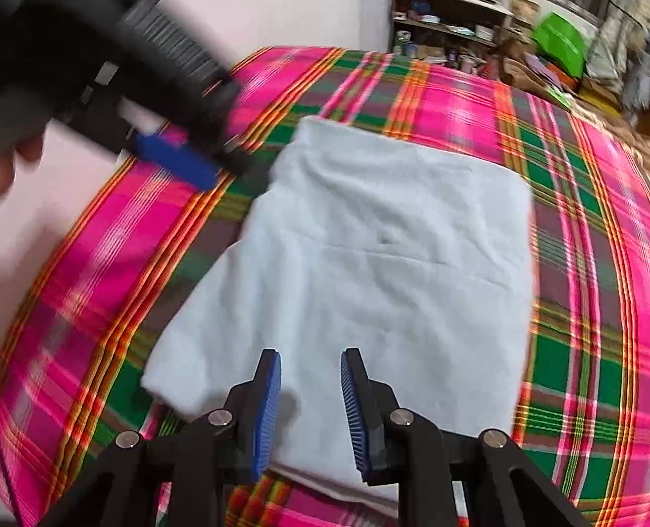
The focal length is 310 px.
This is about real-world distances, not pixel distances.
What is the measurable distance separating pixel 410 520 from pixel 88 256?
31.2 centimetres

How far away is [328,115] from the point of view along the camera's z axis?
1.042 feet

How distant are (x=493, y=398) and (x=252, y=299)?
157 mm

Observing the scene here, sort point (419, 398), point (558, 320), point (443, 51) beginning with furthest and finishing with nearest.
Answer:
point (443, 51)
point (558, 320)
point (419, 398)

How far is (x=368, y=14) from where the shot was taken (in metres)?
1.114

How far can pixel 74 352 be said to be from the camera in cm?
18.2

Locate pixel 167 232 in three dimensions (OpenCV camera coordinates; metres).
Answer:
(-0.134, -0.028, 0.239)

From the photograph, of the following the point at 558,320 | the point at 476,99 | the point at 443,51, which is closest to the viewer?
the point at 558,320

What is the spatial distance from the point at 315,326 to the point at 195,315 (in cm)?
7.6

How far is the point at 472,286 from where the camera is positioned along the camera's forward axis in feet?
0.597

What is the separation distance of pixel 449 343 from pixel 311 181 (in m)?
0.152

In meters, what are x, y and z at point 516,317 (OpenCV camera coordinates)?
(0.126, 0.034, 0.172)

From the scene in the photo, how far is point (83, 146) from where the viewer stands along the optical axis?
254 mm

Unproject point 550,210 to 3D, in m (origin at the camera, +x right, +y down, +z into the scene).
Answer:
(0.220, -0.054, 0.240)

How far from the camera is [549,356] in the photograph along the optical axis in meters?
0.170

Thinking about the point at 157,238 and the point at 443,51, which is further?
the point at 443,51

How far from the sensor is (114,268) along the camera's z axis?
0.222 m

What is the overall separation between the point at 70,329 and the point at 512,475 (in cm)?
29.8

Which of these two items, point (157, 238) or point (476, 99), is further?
point (476, 99)

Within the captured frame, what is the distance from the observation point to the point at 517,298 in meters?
0.180

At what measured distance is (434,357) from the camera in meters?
0.162

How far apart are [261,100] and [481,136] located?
26.8 cm
